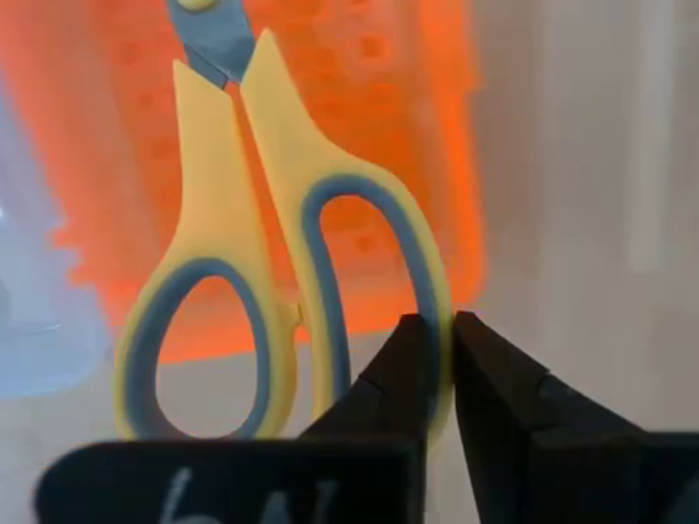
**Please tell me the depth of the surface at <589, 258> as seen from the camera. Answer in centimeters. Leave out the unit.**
17.2

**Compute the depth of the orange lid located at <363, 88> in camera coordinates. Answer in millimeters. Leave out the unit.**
162

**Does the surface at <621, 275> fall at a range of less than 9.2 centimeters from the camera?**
no

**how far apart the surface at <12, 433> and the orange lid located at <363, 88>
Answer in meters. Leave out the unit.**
0.230

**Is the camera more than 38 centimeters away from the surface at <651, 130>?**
no

